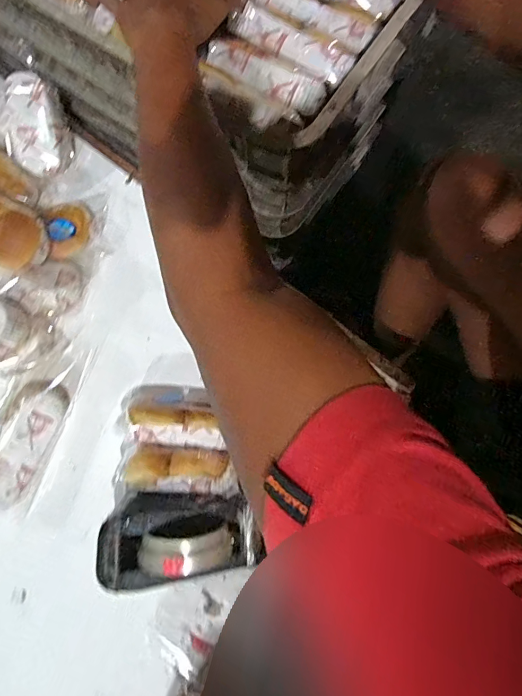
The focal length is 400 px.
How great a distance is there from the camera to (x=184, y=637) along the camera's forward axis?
0.551m

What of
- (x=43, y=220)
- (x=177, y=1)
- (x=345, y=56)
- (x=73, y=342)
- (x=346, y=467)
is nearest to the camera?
(x=346, y=467)

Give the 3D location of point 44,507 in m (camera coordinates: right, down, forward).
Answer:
(-0.274, 0.184, 0.553)

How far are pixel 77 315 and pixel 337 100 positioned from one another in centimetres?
42.8

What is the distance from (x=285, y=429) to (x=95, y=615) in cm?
50.7

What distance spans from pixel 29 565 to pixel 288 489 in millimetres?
520

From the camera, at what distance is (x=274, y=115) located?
32.8cm

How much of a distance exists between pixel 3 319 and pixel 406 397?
50.5 cm

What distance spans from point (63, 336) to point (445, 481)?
0.511 metres

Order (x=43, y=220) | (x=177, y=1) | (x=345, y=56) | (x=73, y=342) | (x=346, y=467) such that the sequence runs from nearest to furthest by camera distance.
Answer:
(x=346, y=467)
(x=177, y=1)
(x=345, y=56)
(x=43, y=220)
(x=73, y=342)

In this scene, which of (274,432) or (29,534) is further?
(29,534)

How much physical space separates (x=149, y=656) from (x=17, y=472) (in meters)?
0.259

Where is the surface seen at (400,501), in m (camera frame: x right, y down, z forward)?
(0.047, 0.047, 0.154)

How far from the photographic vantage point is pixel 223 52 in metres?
0.342

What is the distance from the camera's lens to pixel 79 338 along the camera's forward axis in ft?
1.803

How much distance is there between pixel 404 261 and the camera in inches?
20.65

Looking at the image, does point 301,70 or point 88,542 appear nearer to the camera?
point 301,70

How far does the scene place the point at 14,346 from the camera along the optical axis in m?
0.474

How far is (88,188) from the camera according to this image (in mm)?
550

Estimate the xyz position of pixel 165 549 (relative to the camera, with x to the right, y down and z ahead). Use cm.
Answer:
(-9.4, 18.0, 43.7)

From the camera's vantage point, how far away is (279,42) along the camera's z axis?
1.101 feet

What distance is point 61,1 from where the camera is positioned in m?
0.331
